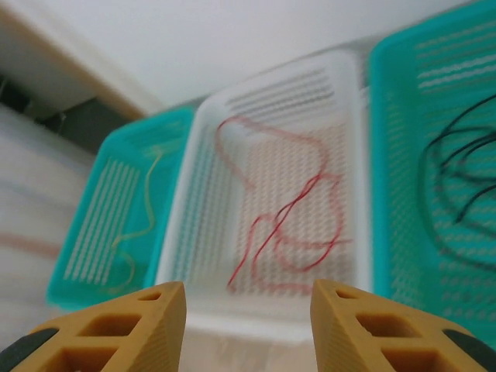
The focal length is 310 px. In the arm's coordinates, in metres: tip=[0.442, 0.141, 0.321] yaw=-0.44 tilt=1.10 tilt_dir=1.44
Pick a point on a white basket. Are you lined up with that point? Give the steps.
White basket: at (308, 97)
Spot straight below the gripper: (399, 348)
Error right in the image: about -0.040 m
Error up in the image: about 0.332 m
Image right, in the arm's axes = (cos(yaw), sin(yaw)) = (cos(-0.44), sin(-0.44)) = (0.905, -0.426)
Image up, in the arm's axes = (-sin(yaw), cos(yaw)) = (0.426, 0.905)
Move = error right * image right + error up * image up = -0.040 * (0.905, -0.426) + 0.332 * (0.426, 0.905) = (0.105, 0.318) m
Goal = tip + move = (0.442, 0.141) + (0.105, 0.318) = (0.547, 0.459) m
Distance to move = sqrt(0.105^2 + 0.318^2) = 0.335 m
Lined up (within 0.02 m)? 0.335 >= 0.02, so no
